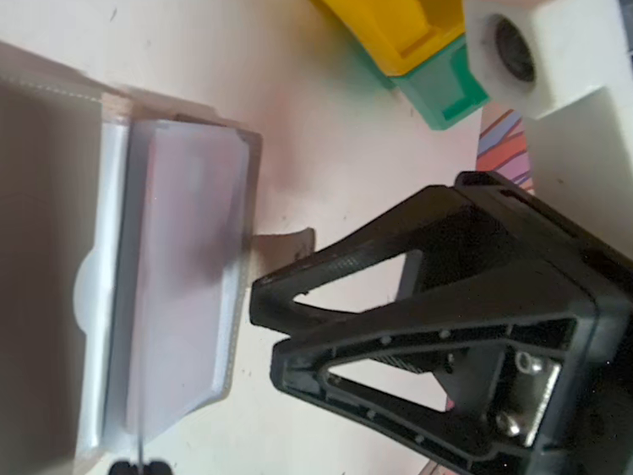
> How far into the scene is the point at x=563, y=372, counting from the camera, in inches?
7.3
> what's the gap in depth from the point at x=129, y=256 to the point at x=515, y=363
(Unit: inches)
1.3
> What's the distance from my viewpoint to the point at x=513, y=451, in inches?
7.7
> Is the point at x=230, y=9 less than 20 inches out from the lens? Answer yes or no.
yes
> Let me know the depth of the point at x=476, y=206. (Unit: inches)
8.5
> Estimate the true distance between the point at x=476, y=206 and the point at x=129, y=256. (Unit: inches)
4.7
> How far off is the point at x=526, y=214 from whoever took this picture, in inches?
8.5
